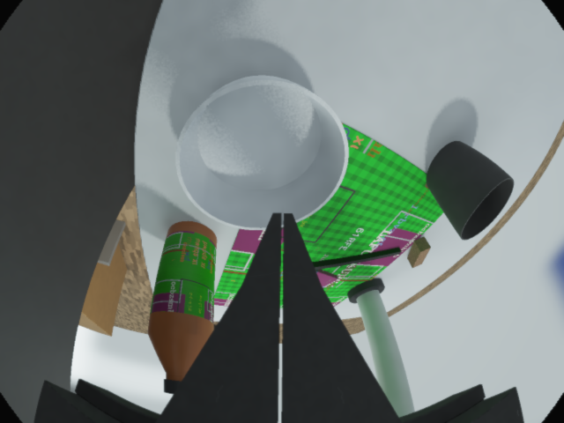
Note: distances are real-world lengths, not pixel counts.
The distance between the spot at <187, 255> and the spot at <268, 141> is 13 cm.
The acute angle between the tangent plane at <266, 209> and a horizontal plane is 87°.
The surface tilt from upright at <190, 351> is 29°.
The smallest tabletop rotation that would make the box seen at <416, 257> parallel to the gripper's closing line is 74°.
